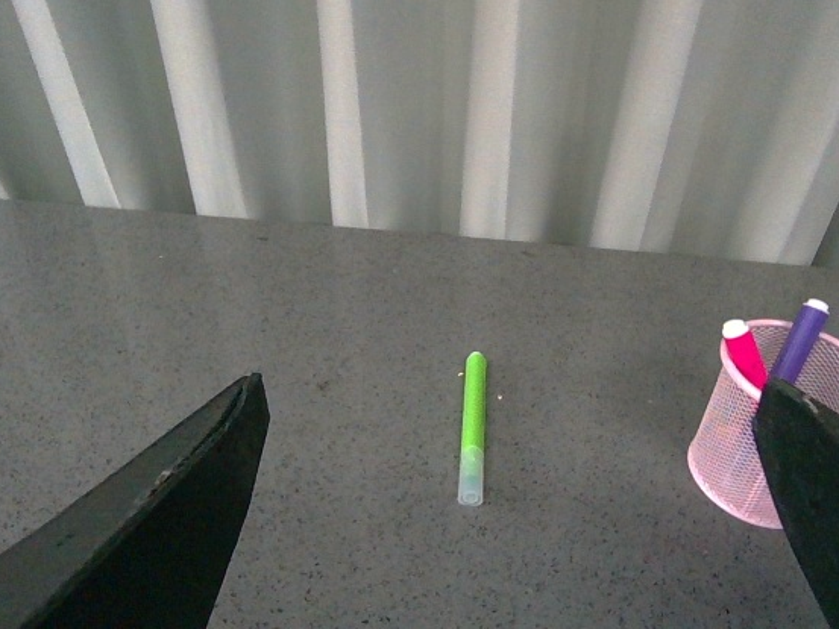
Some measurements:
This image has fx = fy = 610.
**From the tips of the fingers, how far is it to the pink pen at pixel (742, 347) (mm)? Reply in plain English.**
From the end effector fingertips to the pink pen at pixel (742, 347) it is 313 mm.

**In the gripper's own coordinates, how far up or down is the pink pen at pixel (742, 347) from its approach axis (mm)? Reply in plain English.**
The TCP, moving up or down in the end effector's frame to center on the pink pen at pixel (742, 347), needs to go 152 mm down.

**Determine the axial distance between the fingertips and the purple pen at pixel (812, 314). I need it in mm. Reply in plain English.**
In the gripper's forward direction, the gap from the tips to the purple pen at pixel (812, 314) measures 201 mm.

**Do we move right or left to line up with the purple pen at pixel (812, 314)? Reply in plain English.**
Relative to my fingers, the purple pen at pixel (812, 314) is on my right.

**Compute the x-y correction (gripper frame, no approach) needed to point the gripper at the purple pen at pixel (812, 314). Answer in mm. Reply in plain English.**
Aligning the claw with the purple pen at pixel (812, 314) in the end effector's frame takes 193 mm to the right and 118 mm down.

